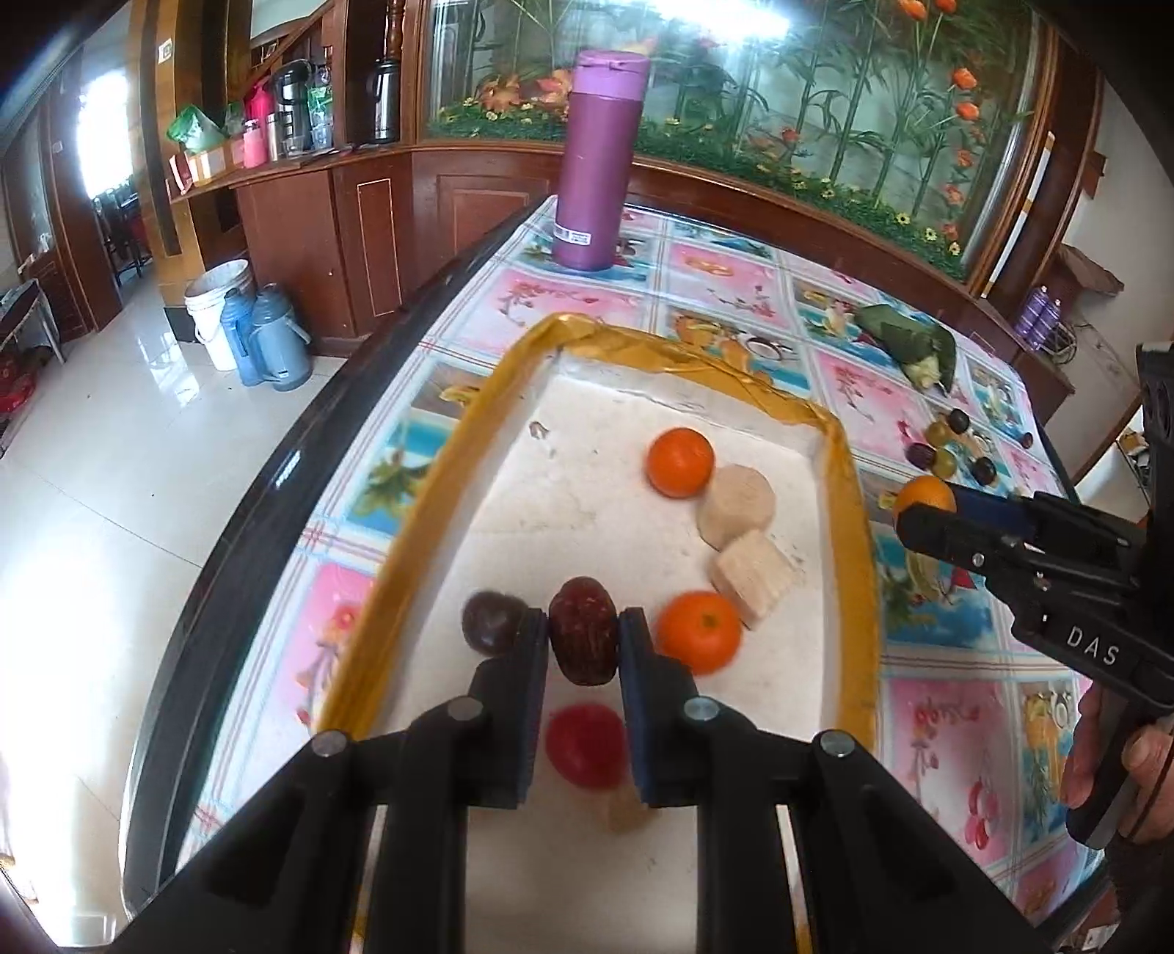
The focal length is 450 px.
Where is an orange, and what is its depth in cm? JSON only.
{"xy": [679, 465], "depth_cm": 21.1}
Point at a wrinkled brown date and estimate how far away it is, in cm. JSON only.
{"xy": [585, 627], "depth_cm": 11.5}
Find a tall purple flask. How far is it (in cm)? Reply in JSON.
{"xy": [577, 227], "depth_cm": 35.1}
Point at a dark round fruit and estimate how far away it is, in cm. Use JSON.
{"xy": [491, 617], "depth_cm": 15.9}
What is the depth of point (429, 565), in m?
0.17
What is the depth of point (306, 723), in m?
0.14
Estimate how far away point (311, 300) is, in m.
1.18
